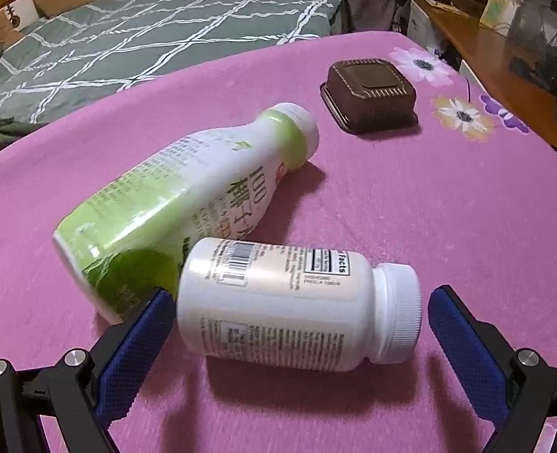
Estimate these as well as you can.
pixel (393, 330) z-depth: 0.095m.
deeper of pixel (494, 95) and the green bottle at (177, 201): Pixel (494, 95).
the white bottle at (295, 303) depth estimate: 0.097m.
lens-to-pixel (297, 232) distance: 0.166m.
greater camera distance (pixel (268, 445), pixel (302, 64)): Pixel (302, 64).
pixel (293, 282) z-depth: 0.100m.
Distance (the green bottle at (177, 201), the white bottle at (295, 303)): 0.059m.
